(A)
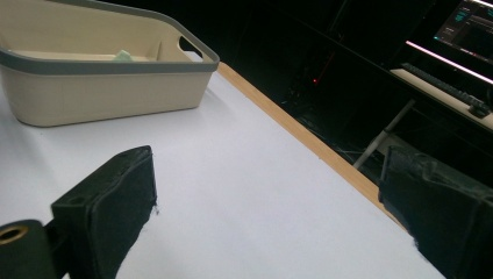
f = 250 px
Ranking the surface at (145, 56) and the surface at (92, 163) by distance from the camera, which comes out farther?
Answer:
The surface at (145, 56).
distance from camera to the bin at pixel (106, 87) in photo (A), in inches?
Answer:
11.6 in.
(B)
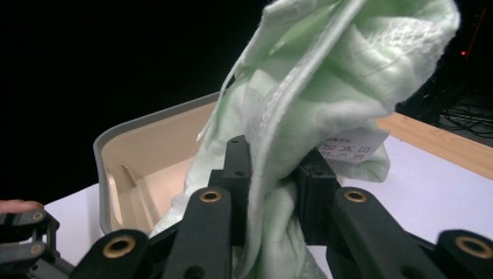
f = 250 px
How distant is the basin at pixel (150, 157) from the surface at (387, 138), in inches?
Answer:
14.0 in.
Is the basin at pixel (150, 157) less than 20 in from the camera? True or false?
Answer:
True.
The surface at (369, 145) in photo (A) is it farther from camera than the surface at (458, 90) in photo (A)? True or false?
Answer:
True.
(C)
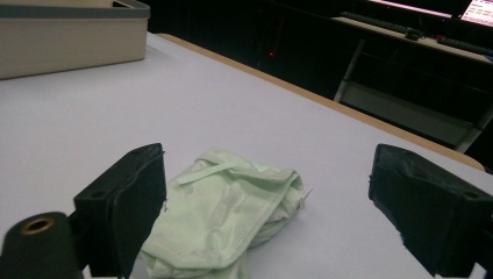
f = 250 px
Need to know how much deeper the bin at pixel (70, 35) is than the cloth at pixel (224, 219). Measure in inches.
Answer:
6.6 in.
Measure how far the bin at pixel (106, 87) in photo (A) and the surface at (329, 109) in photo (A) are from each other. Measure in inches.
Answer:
70.8 in.
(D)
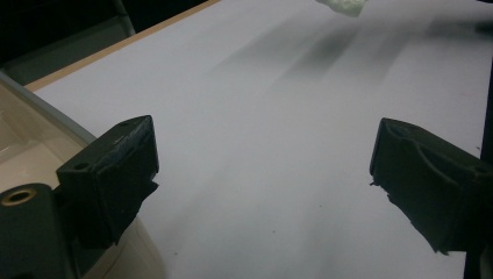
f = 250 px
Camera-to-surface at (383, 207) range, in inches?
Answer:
6.4 in.
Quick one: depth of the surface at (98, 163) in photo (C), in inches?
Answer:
9.1 in.
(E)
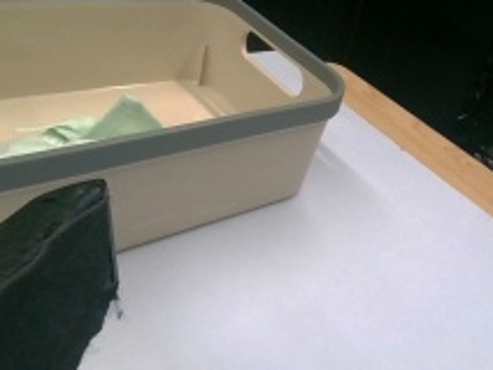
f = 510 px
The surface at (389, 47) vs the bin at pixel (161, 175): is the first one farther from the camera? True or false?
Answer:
True.
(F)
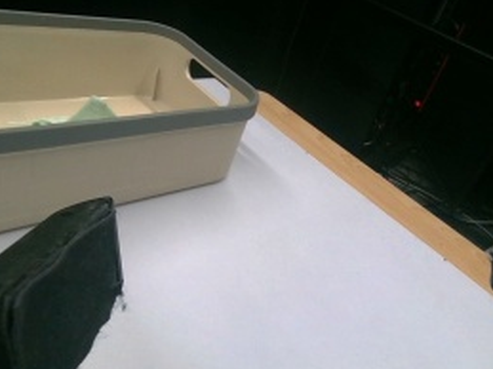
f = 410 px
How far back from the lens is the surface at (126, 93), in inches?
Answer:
19.5 in.
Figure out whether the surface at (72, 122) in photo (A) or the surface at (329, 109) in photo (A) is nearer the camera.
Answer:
The surface at (72, 122) in photo (A).
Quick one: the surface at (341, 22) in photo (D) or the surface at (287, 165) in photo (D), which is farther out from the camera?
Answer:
The surface at (341, 22) in photo (D).
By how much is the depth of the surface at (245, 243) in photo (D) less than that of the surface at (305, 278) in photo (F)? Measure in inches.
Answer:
6.9 in.
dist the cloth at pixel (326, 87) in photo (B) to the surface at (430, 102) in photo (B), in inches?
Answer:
67.1 in.
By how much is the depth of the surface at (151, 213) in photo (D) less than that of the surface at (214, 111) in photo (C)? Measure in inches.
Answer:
6.9 in.
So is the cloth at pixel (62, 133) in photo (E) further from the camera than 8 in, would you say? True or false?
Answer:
True.
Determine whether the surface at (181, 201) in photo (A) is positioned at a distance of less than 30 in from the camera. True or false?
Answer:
True.
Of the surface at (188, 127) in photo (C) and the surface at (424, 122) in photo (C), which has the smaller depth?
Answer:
The surface at (188, 127) in photo (C).
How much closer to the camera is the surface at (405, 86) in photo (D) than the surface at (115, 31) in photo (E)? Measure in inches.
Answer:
6.2 in.
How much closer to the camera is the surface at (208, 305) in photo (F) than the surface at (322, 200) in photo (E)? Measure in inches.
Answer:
3.5 in.
